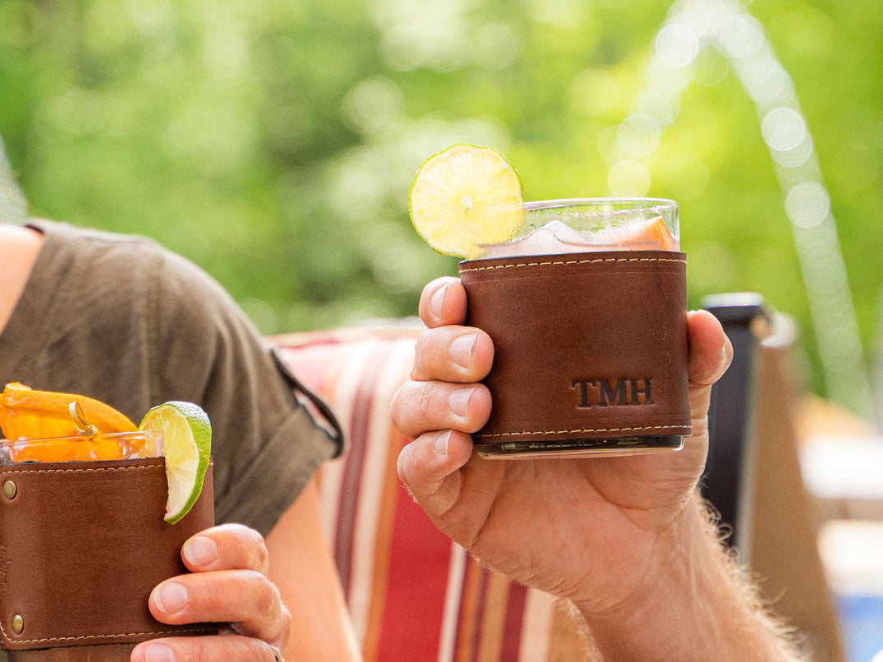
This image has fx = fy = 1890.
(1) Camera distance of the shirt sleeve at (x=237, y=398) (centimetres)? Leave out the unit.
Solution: 94.7
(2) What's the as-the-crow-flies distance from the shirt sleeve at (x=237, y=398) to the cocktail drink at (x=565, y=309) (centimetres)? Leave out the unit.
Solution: 24.5
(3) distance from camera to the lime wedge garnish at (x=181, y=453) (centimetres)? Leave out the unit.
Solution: 72.1
